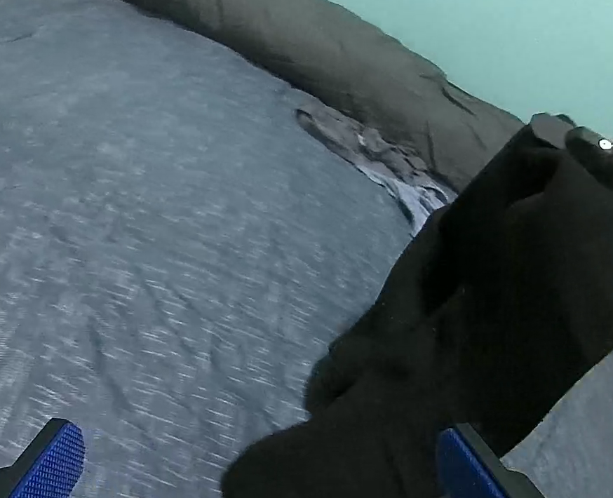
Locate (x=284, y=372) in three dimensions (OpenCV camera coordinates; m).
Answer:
(-0.014, 0.084, 0.286)

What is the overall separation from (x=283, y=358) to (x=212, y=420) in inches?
3.16

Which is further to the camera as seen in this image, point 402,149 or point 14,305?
point 402,149

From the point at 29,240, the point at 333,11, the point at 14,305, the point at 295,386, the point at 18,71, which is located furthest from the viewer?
the point at 333,11

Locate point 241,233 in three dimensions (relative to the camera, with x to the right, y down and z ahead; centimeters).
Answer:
(-5.6, -1.3, 37.1)

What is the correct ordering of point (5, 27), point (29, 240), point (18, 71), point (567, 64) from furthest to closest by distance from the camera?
point (567, 64)
point (5, 27)
point (18, 71)
point (29, 240)

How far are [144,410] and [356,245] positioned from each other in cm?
32.7

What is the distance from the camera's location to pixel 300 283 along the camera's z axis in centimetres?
36.8

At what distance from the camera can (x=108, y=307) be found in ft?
0.771

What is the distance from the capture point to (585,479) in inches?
17.39

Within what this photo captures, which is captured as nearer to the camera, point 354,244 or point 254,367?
point 254,367

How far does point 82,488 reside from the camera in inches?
6.12

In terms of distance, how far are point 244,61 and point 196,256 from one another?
1.823ft

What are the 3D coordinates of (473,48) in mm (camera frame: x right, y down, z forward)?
(465, -554, 1040)

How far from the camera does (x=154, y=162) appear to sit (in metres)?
0.376

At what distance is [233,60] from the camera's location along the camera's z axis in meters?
0.720

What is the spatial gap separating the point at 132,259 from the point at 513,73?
1.184m

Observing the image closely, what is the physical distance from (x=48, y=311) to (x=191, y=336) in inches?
3.57

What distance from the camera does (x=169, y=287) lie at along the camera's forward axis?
0.277 m

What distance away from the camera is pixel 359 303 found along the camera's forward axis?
403 mm

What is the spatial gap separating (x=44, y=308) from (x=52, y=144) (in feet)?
0.576

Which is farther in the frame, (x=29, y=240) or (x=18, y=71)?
(x=18, y=71)

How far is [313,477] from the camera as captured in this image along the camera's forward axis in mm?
193
